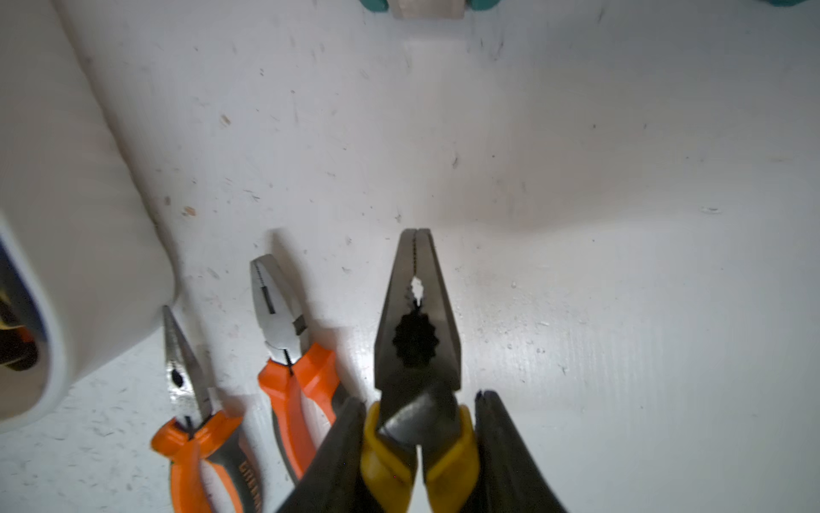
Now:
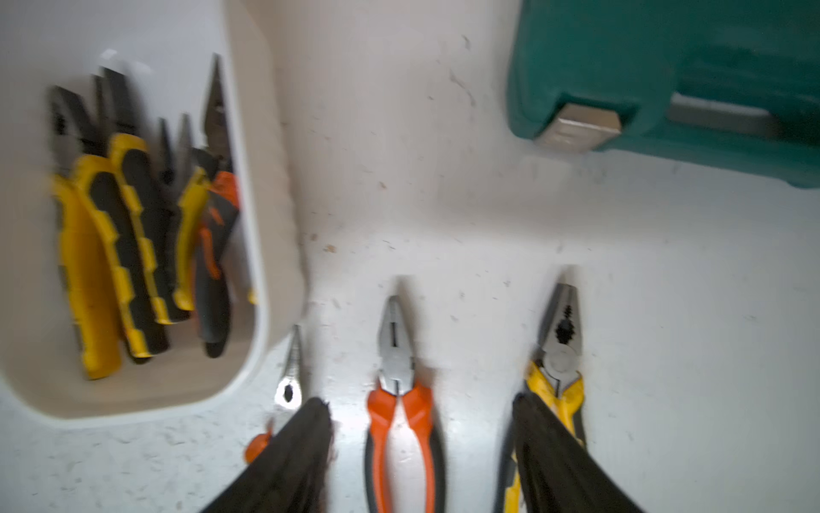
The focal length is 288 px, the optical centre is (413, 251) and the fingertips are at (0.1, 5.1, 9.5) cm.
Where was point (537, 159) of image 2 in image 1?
[412, 43]
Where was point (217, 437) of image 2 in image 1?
[140, 424]
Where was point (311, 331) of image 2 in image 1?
[195, 308]
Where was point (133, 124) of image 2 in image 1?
out of view
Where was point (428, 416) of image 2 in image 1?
[328, 380]
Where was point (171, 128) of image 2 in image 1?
out of view
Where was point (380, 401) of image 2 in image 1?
[273, 375]
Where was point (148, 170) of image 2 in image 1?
out of view
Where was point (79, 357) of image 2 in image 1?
out of view
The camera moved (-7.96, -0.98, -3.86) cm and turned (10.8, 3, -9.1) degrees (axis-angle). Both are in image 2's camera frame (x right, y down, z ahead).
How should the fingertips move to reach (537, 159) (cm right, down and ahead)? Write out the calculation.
Match in image 1: (412, 43)
Lens distortion: small
With the camera's turn undone = (412, 43) rotated by (-10.8, -3, 9.1) degrees = (423, 117)
Disparity in x = 423 - 537 = -114 px
Pixels from centre = 423 - 413 = 10 px
Depth = (focal length * move right - pixels from centre * move ahead) / disparity = (288 * (-7.96) - 10 * (-3.86)) / (-114) = (-2292.48 - (-38.6)) / (-114) = -2253.88 / (-114) = 19.8 cm
Right of the camera ≈ 8.5 cm
Down from the camera ≈ -5.8 cm
Offset = (right, down, depth) - fingertips = (8.5, -5.8, 19.8) - (0.1, 5.1, 9.5) = (8.4, -10.9, 10.3) cm
Is that point where the fingertips would close? no
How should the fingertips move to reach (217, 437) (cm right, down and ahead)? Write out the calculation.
Match in image 1: (140, 424)
Lens distortion: small
With the camera's turn undone = (140, 424) rotated by (-10.8, -3, 9.1) degrees = (34, 463)
Disparity in x = 34 - 217 = -183 px
Pixels from centre = 34 - 413 = -379 px
Depth = (focal length * move right - pixels from centre * move ahead) / disparity = (288 * (-7.96) - (-379) * (-3.86)) / (-183) = (-2292.48 - 1462.94) / (-183) = -3755.42 / (-183) = 20.5 cm
Right of the camera ≈ -14.1 cm
Down from the camera ≈ 12.4 cm
Offset = (right, down, depth) - fingertips = (-14.1, 12.4, 20.5) - (0.1, 5.1, 9.5) = (-14.2, 7.3, 11.0) cm
Is that point where the fingertips would close? no
